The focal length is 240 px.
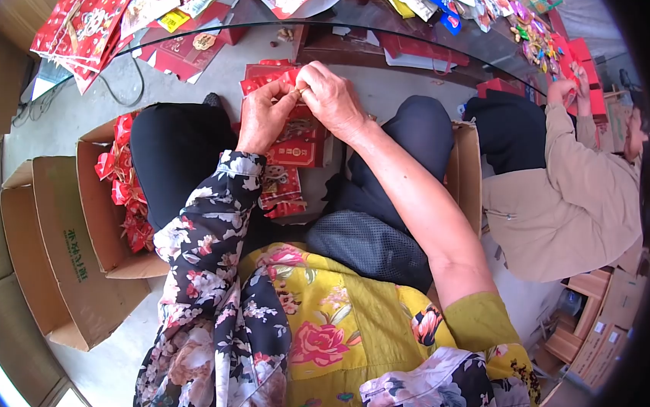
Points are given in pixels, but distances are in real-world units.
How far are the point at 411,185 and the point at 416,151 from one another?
61 millimetres

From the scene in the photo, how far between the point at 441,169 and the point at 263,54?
0.707 meters

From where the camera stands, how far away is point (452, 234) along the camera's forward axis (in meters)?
0.270

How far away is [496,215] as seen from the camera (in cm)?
57.7

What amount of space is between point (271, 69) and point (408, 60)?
488 mm

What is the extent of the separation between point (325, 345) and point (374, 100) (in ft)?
2.721

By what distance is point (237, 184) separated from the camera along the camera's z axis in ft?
0.898

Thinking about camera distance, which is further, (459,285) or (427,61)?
(427,61)

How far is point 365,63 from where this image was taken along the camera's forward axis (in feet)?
2.254

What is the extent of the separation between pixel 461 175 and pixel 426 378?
2.394 feet

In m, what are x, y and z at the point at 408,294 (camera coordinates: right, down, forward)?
(0.114, 0.122, 0.287)

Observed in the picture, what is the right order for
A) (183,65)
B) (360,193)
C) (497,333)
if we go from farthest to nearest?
(183,65), (360,193), (497,333)

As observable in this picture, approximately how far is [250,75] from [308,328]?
556 millimetres

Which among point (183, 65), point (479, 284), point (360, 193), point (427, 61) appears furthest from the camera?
point (427, 61)

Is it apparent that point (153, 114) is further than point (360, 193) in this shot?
No

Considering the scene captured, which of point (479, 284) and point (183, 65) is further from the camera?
point (183, 65)

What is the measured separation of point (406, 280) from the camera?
0.340 meters

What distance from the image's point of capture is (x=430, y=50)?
0.568 m

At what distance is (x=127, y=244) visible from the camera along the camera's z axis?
0.516 metres

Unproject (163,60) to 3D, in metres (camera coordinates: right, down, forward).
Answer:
(-0.586, -0.530, 0.596)

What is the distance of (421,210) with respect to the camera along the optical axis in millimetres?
296

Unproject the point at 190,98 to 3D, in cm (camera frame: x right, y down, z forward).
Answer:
(-45.3, -36.2, 65.1)

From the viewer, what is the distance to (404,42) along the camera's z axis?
21.64 inches
